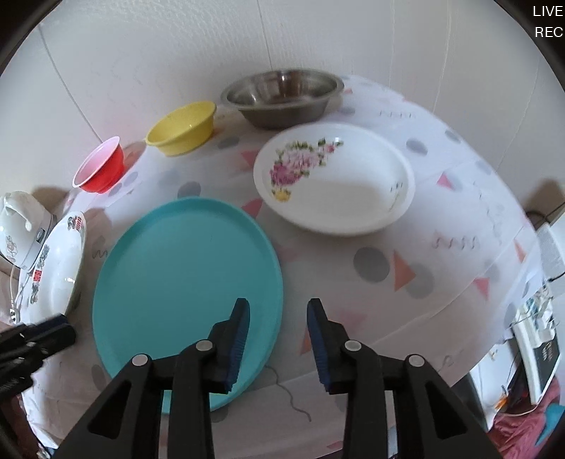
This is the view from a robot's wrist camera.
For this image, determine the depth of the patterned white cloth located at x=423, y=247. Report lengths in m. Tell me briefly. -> That's 0.154 m.
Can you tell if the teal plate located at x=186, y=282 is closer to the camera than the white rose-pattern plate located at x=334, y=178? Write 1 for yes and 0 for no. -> 1
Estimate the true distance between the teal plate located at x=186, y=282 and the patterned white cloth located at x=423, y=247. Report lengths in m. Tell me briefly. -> It comes to 0.203 m.
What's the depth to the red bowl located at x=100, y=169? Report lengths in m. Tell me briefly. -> It's about 0.221 m away.
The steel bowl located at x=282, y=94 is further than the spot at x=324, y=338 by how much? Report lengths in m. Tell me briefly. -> by 0.203 m
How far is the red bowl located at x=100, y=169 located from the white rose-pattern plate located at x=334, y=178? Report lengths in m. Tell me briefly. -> Roughly 0.317 m in a straight line.
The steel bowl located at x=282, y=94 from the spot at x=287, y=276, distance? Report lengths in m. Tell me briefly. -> Estimated: 0.288 m.
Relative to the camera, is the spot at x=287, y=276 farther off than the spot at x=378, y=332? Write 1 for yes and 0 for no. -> 1
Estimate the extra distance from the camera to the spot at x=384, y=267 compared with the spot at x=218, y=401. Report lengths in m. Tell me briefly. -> About 0.041 m.
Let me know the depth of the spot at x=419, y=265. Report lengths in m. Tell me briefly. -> 0.147 m from the camera.
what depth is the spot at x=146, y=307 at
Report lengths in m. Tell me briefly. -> About 0.162 m.
